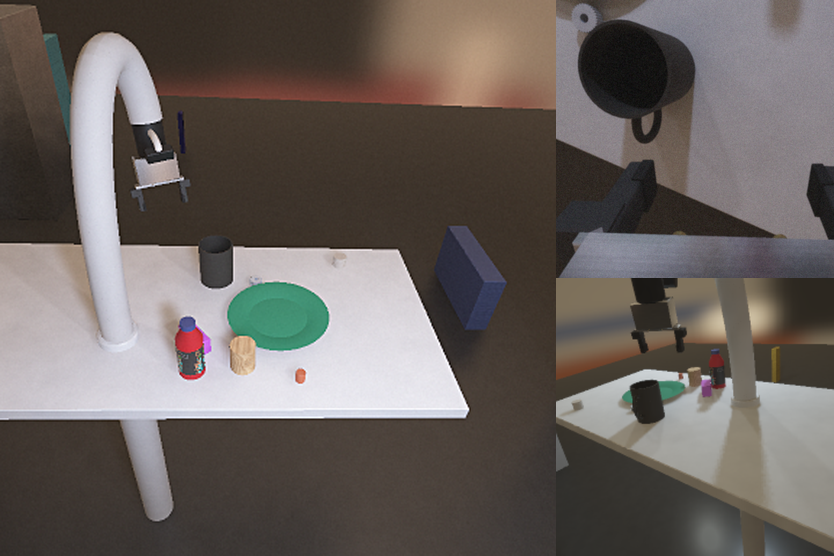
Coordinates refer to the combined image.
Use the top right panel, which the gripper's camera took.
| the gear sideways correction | 18.5 cm left |
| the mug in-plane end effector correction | 12.8 cm left / 1.3 cm up |
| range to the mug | 34.5 cm |
